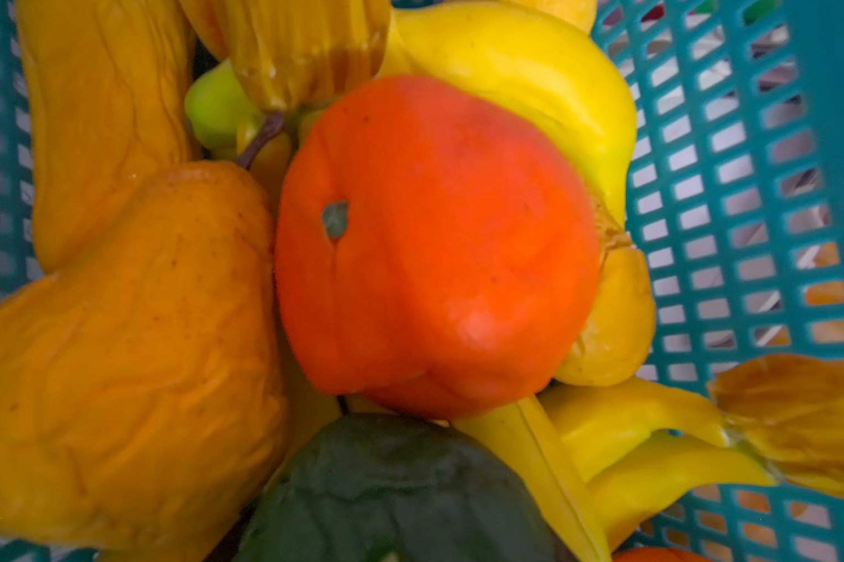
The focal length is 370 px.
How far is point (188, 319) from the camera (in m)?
0.073
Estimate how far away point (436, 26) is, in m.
0.111
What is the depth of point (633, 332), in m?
0.114
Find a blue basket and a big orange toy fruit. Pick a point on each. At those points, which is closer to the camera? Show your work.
Blue basket: pixel (783, 188), depth ≈ 11.5 cm
Big orange toy fruit: pixel (438, 246), depth ≈ 5.9 cm
Depths: 5.9 < 11.5
Closer: big orange toy fruit
